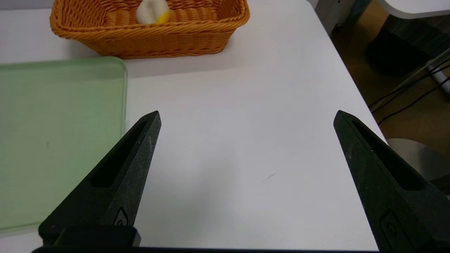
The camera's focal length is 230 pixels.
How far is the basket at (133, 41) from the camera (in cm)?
32.6
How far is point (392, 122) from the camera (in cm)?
138.8
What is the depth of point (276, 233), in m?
0.286
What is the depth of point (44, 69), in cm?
38.3
